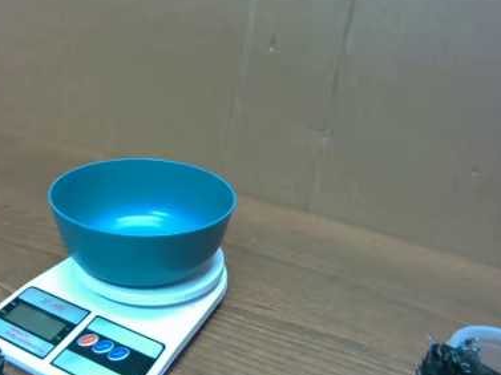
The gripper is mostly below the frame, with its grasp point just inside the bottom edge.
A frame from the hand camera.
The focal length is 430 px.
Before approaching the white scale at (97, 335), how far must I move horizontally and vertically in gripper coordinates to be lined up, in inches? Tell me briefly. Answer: You'd move 3.6 inches to the left and 6.3 inches down.
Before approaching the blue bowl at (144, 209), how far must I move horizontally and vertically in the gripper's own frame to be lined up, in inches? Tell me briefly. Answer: Go 3.1 inches to the left and 5.0 inches down.
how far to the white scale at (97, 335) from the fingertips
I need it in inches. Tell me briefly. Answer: Close to 10.5 inches.
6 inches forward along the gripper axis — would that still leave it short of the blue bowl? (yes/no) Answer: Yes
